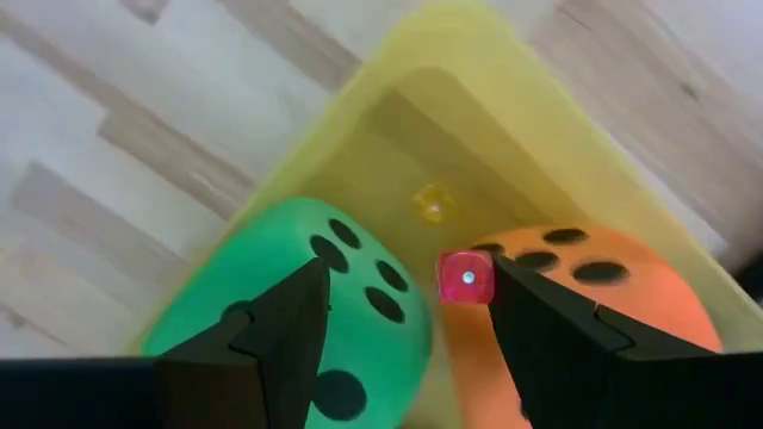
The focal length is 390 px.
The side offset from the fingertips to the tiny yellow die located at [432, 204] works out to 1.4 cm right.
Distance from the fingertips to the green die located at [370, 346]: 2.6 cm.
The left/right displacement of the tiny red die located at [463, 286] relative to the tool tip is 1.1 cm right.
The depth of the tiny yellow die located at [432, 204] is 18.2 cm.
